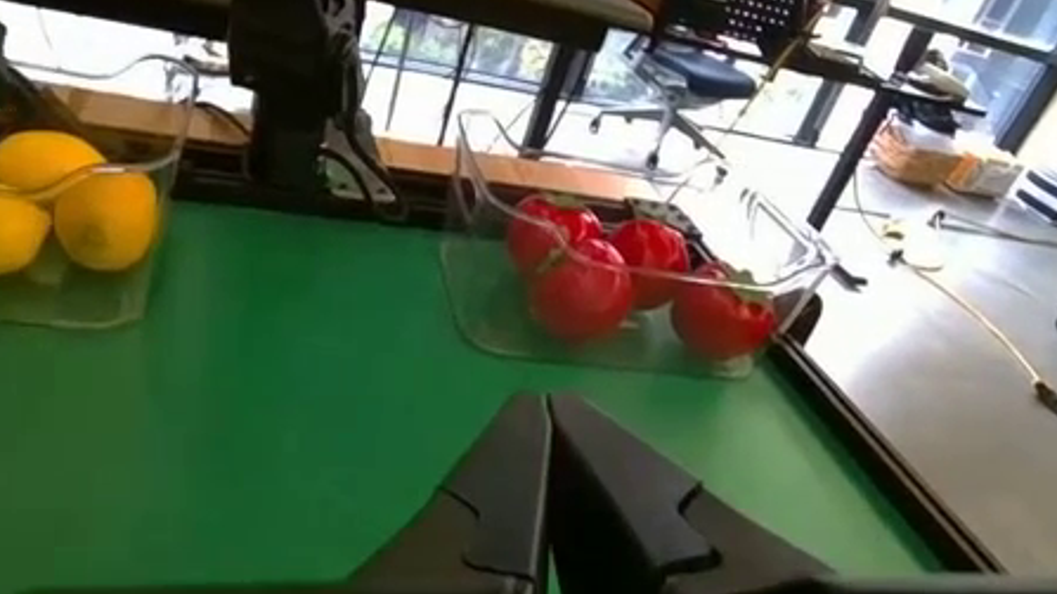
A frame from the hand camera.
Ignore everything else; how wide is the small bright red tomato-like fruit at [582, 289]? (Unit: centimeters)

6.7 centimeters

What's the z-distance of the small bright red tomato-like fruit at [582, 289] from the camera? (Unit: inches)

19.6 inches

